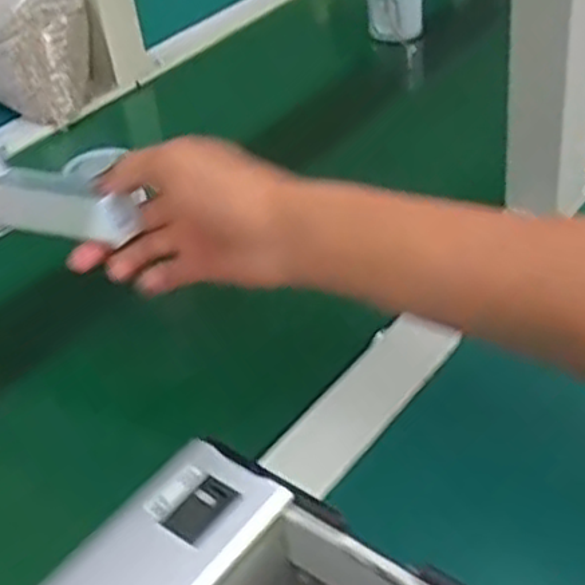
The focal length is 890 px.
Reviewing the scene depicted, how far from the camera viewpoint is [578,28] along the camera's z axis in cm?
51.5

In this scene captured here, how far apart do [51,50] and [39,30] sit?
20 mm

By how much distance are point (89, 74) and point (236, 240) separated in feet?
1.456

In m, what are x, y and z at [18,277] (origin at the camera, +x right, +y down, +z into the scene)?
(-0.189, -0.010, 0.620)

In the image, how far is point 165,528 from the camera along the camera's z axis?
263mm

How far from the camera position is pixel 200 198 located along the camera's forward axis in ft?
1.494

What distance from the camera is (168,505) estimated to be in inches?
10.56

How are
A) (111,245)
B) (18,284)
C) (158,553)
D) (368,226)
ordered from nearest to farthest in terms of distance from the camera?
(158,553), (368,226), (111,245), (18,284)

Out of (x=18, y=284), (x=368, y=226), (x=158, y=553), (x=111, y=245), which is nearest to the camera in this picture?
(x=158, y=553)

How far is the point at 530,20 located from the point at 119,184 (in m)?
0.260

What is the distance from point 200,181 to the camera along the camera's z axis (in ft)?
1.496

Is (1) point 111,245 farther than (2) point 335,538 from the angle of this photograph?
Yes

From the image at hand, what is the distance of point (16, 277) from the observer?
619 millimetres

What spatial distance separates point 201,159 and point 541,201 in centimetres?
25.2

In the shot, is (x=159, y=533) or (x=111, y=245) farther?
(x=111, y=245)

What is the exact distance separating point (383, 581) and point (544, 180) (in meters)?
0.390

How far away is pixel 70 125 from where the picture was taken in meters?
0.799

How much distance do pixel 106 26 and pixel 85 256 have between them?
1.240ft

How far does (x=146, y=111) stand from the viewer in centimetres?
87.7

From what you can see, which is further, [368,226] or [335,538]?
[368,226]

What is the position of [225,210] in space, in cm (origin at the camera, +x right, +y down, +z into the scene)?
(-3.4, -4.1, 45.0)

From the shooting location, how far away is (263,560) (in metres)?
0.276

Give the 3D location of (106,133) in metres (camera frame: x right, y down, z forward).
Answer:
(-0.175, -0.150, 0.838)
